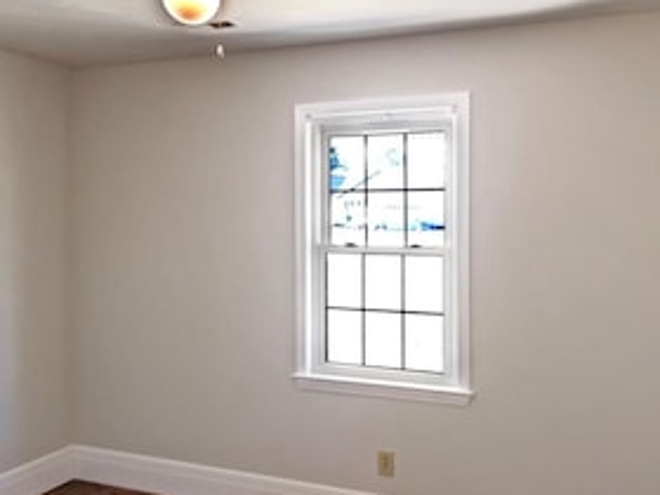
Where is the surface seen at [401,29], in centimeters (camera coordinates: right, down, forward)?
(32, -93, 335)

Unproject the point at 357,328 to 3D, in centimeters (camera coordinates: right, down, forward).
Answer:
(14, 44, 367)

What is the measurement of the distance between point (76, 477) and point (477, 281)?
2.68 meters

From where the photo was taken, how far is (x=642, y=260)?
298cm

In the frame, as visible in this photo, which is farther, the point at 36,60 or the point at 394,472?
the point at 36,60

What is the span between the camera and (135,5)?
308cm

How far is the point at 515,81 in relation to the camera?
325 centimetres

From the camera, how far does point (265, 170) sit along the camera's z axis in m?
3.76

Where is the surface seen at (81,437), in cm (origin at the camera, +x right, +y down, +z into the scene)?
(-150, 116, 417)

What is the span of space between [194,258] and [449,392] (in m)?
1.57

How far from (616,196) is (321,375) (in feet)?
5.32

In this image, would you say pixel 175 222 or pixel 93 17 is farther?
pixel 175 222

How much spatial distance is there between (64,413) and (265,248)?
1.66 m

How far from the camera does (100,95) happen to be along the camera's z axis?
4.21 meters

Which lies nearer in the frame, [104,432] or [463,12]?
[463,12]

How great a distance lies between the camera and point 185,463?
3.86 m

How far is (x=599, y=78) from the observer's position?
3.10 m

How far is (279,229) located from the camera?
371 centimetres

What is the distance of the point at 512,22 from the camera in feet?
10.6

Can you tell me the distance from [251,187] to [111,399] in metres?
1.51

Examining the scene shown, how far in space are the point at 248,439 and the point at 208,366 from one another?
1.51ft
